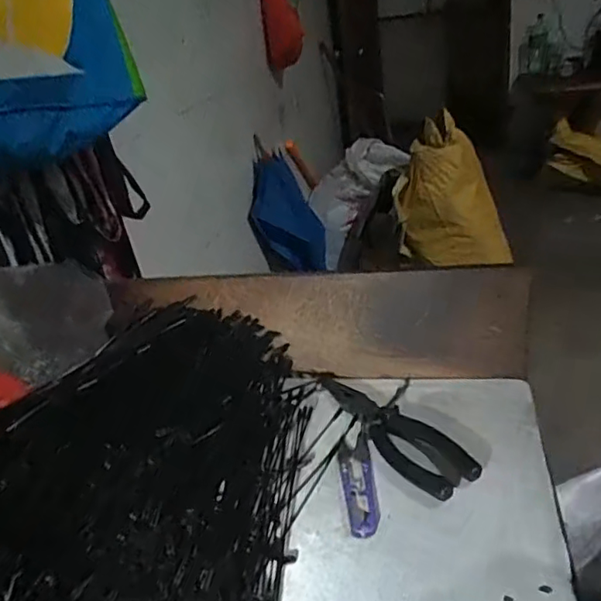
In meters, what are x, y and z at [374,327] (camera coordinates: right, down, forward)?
(0.070, 0.025, 0.535)

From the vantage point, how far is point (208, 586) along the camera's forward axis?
1.159ft

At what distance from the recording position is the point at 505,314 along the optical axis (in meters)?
0.50

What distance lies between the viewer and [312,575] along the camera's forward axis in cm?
37.6

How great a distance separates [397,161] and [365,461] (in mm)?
2091

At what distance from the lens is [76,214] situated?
747mm

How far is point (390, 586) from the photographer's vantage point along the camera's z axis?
36.1cm

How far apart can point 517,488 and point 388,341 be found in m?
0.18

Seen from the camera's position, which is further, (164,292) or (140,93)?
(140,93)

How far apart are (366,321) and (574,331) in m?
1.71

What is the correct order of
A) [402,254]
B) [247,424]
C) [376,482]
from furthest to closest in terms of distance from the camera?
[402,254]
[247,424]
[376,482]

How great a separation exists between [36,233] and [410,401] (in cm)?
49.0

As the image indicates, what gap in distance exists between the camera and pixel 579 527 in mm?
658

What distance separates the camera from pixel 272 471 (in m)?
0.45

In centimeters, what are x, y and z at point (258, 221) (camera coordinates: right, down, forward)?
(-12.5, -23.4, 168.7)

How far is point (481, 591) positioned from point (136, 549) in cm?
21.3

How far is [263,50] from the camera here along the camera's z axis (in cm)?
203.4

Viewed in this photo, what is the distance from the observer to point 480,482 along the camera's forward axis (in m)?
0.42

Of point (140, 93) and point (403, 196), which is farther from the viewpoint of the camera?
point (403, 196)

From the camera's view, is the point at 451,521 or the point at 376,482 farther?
the point at 376,482

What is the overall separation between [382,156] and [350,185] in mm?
259

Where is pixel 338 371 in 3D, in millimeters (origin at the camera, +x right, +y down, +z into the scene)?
(38, 70, 562)

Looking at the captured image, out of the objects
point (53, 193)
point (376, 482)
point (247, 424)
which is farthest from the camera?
point (53, 193)
